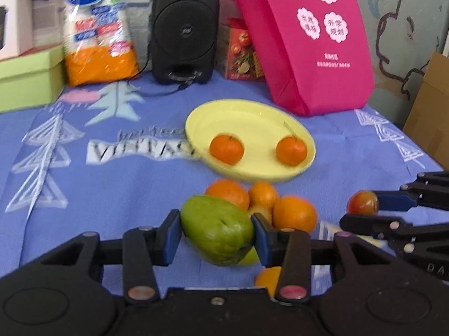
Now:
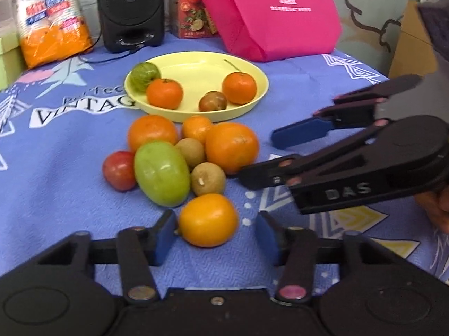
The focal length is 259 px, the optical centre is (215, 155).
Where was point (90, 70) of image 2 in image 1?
[141, 102]
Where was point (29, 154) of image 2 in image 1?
[93, 194]
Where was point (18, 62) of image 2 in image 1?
[60, 76]
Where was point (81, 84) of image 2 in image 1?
[135, 119]
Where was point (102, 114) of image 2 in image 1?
[163, 161]
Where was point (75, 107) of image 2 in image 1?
[136, 148]
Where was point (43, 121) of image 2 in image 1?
[100, 157]
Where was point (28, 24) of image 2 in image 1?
[76, 39]
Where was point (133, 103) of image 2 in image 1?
[193, 151]
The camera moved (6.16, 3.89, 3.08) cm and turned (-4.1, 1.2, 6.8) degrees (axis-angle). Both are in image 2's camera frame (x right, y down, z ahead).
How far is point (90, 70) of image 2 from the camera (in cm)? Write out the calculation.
Match in image 1: (141, 102)
Lens distortion: too large to triangulate
Estimated depth ~ 37.3 cm
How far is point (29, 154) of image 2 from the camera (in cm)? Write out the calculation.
Match in image 1: (93, 194)
Lens distortion: too large to triangulate
Estimated depth ~ 21.2 cm
